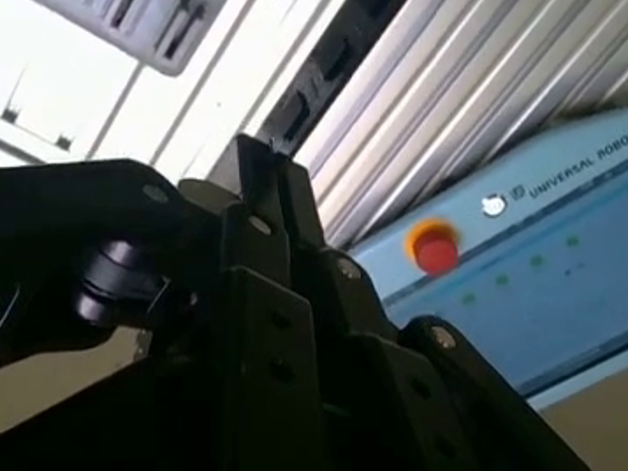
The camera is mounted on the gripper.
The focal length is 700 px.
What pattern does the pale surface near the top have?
It has long, straight parallel ridges and grooves.

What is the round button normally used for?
Stopping the robot in an emergency

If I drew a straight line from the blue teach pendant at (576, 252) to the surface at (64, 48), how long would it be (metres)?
approximately 0.382 m

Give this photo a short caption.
Black robot gripper near a control pendant

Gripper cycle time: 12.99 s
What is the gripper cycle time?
The gripper cycle time is 12.99 s.

